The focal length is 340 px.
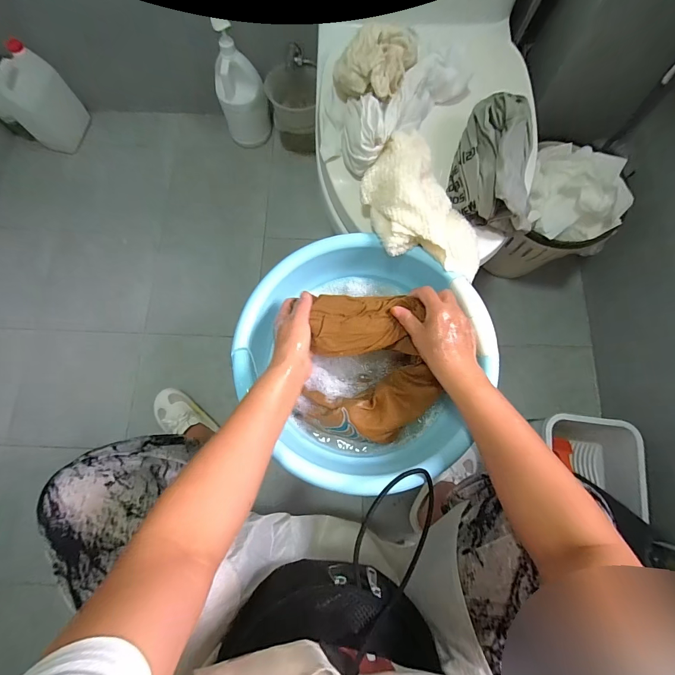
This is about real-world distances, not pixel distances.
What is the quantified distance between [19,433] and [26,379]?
0.134 metres

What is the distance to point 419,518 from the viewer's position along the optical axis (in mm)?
734

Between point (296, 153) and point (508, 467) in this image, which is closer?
point (508, 467)

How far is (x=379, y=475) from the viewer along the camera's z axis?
43.0cm

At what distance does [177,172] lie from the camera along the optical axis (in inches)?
40.56

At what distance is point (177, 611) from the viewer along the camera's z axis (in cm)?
24.1

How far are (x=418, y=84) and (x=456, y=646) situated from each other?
0.727 m

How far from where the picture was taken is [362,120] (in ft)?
1.543

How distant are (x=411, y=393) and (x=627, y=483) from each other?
0.562m

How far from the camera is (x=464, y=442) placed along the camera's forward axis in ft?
1.392

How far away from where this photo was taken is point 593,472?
2.443 feet

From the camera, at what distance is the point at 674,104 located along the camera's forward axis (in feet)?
2.181

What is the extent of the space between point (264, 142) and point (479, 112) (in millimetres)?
771

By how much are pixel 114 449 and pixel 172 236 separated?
69.6cm

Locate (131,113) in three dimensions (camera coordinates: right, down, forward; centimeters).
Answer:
(-65.3, -70.8, 107.3)

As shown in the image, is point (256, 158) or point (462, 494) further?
point (256, 158)

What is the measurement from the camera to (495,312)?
0.906 metres

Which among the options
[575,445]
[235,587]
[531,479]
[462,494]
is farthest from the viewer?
[575,445]

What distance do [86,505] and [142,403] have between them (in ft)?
1.813

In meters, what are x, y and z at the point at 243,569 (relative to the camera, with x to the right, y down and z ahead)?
(-0.125, 0.309, 0.452)

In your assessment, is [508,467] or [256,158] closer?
[508,467]

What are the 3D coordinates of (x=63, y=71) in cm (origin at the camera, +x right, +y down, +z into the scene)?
(-77.3, -75.0, 95.6)

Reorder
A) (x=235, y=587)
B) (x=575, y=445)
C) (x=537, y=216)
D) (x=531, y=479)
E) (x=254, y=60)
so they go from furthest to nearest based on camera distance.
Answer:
(x=254, y=60)
(x=575, y=445)
(x=537, y=216)
(x=235, y=587)
(x=531, y=479)
